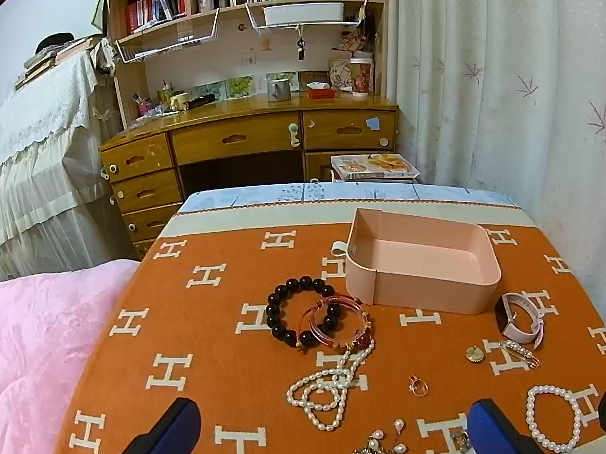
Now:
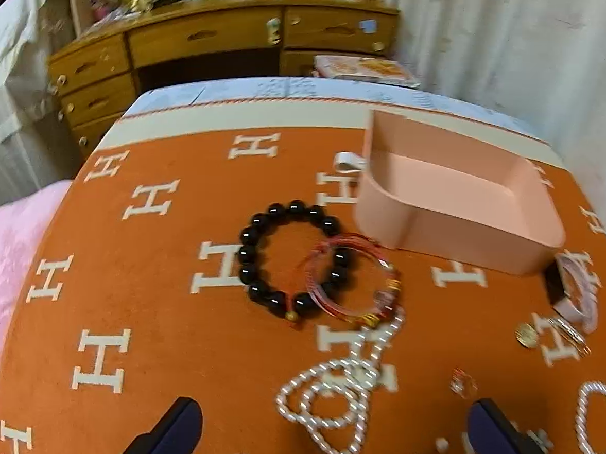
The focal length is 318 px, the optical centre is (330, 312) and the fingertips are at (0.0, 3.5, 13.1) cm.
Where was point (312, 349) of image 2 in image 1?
[312, 365]
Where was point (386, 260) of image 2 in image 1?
[362, 310]
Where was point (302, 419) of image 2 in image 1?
[301, 404]
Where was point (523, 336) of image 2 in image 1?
[471, 355]
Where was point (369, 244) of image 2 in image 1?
[352, 301]
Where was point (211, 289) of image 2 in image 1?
[249, 331]
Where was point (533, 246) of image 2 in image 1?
[473, 289]
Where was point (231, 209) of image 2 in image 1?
[263, 282]
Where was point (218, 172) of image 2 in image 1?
[253, 258]
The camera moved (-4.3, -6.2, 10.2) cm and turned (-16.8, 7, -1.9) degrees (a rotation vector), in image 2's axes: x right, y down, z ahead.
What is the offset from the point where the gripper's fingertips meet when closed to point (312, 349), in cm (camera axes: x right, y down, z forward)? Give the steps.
Match in image 1: (312, 365)
Lens distortion: small
Corrected for the turn = (312, 365) rotated by (16.8, -7, 1.9) degrees = (272, 270)
Disparity in y = 270 − 349 = -79 px
Pixels from centre = 270 − 312 = -42 px
Depth = (focal length × move down − pixels from centre × move ahead) / disparity = (318 × (-6.2) − (-42) × 10.2) / (-79) = (-1971.6 − (-428.4)) / (-79) = -1543.2 / (-79) = 19.5 cm
Right of the camera = (x − centre x) × depth / focal length = (312 − 330) × 19.5 / 318 = -1.1 cm
Down from the camera = (y − centre y) × depth / focal length = (349 − 312) × 19.5 / 318 = 2.3 cm
Offset = (right, down, depth) − fingertips = (-1.1, 2.3, 19.5) − (0.0, 3.5, 13.1) = (-1.1, -1.2, 6.4) cm
Between the fingers? no
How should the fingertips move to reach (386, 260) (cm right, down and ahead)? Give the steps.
Match in image 1: (362, 310)
Lens distortion: small
Corrected for the turn = (362, 310) rotated by (16.8, -7, 1.9) degrees = (325, 214)
Disparity in x = 325 − 386 = -61 px
Pixels from centre = 325 − 330 = -5 px
Depth = (focal length × move right − pixels from centre × move ahead) / disparity = (318 × (-4.3) − (-5) × 10.2) / (-61) = (-1367.4 − (-51)) / (-61) = -1316.4 / (-61) = 21.6 cm
Right of the camera = (x − centre x) × depth / focal length = (386 − 330) × 21.6 / 318 = 3.8 cm
Down from the camera = (y − centre y) × depth / focal length = (260 − 312) × 21.6 / 318 = -3.5 cm
Offset = (right, down, depth) − fingertips = (3.8, -3.5, 21.6) − (0.0, 3.5, 13.1) = (3.8, -7.0, 8.5) cm
Between the fingers? no
